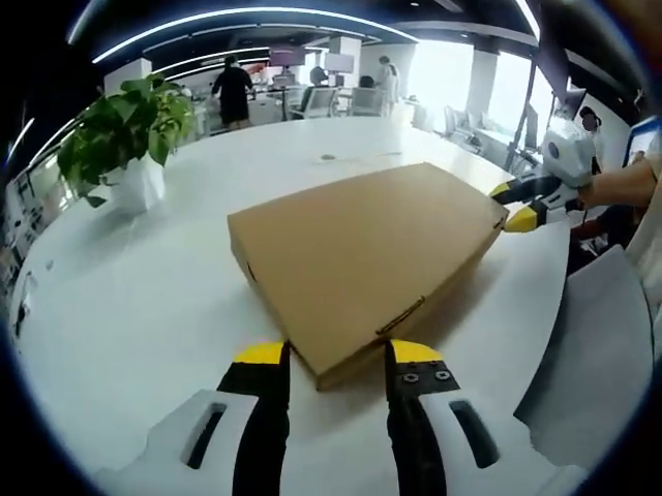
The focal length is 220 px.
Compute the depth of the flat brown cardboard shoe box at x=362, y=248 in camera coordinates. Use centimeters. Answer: The flat brown cardboard shoe box at x=362, y=248 sits about 14.8 centimeters away.
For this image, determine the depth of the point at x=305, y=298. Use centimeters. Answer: That's 11.8 centimeters.
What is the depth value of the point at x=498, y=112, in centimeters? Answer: About 297.0 centimeters from the camera.
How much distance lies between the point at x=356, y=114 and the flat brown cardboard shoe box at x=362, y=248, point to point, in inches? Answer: Just about 122.9 inches.
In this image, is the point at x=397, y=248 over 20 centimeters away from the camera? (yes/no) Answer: no
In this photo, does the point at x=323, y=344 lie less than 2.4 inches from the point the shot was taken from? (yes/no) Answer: no
